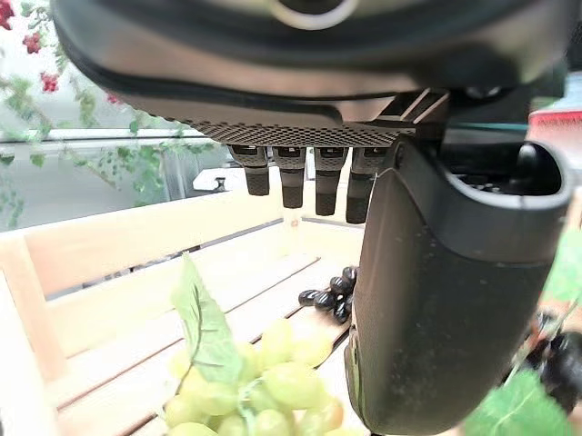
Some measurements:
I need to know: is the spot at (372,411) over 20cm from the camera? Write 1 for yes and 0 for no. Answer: 0
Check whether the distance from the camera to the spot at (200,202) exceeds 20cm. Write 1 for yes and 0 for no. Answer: 1
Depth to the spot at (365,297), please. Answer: It's about 8.3cm away.
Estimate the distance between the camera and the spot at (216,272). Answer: It's roughly 36.9cm from the lens.
